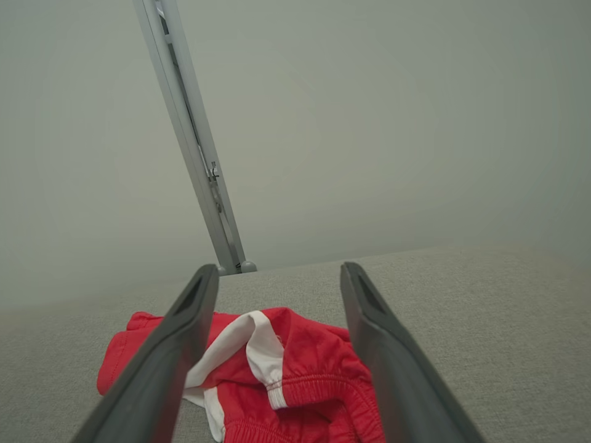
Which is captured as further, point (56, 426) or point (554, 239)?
point (554, 239)

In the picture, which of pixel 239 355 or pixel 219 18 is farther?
pixel 219 18

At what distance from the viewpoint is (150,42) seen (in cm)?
59.1

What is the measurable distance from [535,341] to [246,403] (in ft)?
0.836

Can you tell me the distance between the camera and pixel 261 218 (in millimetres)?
723

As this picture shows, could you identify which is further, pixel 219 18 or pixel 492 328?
pixel 219 18

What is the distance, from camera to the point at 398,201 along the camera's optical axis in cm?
68.8

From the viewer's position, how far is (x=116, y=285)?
31.09 inches

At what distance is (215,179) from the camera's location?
0.693 meters

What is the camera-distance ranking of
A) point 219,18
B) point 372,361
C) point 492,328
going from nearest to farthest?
1. point 372,361
2. point 492,328
3. point 219,18

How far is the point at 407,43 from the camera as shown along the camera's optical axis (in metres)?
0.580

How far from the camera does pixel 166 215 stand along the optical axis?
716 mm

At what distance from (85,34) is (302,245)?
2.043ft

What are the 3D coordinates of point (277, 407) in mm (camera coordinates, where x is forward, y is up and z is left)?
(194, -125, 12)

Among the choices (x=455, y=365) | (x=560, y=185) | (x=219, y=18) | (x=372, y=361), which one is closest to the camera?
(x=372, y=361)

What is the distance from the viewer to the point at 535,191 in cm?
66.0

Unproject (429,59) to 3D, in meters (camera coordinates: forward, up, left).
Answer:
(0.587, 0.296, -0.243)

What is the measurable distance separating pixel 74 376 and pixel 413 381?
371mm

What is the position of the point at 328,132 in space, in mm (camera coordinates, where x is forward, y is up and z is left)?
(645, 183, -65)

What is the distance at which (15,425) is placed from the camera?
24.3 centimetres

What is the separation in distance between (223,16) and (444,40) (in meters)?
0.405

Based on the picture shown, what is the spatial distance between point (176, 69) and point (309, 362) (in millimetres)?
638

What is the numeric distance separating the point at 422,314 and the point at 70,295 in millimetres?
930
